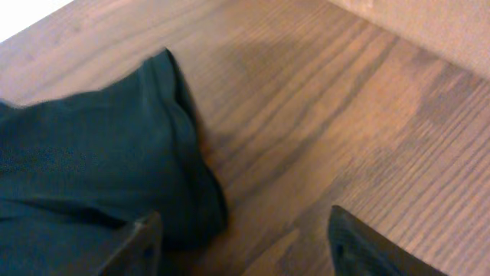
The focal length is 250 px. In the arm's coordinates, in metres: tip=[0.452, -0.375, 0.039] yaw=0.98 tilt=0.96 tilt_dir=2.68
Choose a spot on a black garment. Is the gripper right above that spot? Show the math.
Black garment: at (102, 164)
Going straight down, the gripper lands at: (256, 242)
Gap right in the picture ≈ -0.102 m
Gap up in the picture ≈ 0.048 m
Picture right, in the arm's axes = (cos(yaw), sin(yaw)) = (cos(0.98), sin(0.98)) = (0.557, 0.830)
Picture up, in the arm's axes = (-sin(yaw), cos(yaw)) = (-0.830, 0.557)
Move = gap right × picture right + gap up × picture up = -0.102 × (0.557, 0.830) + 0.048 × (-0.830, 0.557) = (-0.097, -0.058) m
Target = tip + move = (0.452, -0.375) + (-0.097, -0.058) = (0.355, -0.433) m
Distance to move = √((-0.097)² + (-0.058)²) = 0.113 m
Lined up (within 0.02 m)? 0.113 ≥ 0.02, so no
